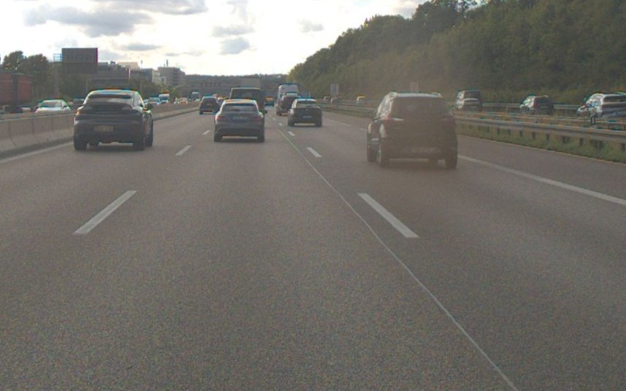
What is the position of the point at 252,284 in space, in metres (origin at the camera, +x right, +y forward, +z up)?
(-0.49, 9.65, -0.69)

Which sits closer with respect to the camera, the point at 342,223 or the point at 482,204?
the point at 342,223

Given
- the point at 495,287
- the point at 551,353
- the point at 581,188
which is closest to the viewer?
the point at 551,353

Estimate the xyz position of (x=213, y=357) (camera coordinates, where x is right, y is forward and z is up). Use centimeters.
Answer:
(-59, 705, -91)

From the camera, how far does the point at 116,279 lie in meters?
9.94

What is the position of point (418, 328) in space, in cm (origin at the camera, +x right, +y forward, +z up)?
(70, 794, -84)

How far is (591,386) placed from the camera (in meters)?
6.50

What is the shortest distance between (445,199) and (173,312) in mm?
10053

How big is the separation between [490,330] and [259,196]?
10.5 meters

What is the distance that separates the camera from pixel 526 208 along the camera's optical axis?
16.6 metres

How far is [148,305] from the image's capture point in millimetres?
8712

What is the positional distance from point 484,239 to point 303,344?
597cm

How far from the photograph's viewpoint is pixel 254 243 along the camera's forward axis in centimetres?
1236

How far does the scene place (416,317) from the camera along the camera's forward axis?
8304mm

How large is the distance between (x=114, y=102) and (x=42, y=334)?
23944mm

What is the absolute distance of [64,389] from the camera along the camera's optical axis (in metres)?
6.32

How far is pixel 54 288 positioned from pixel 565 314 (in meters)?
3.95

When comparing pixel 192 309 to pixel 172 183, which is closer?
pixel 192 309

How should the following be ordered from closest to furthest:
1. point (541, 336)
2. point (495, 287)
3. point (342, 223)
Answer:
point (541, 336)
point (495, 287)
point (342, 223)

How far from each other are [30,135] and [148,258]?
24623mm

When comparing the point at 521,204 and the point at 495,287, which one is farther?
the point at 521,204

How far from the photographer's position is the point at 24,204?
650 inches

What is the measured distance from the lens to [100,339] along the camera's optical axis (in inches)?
295
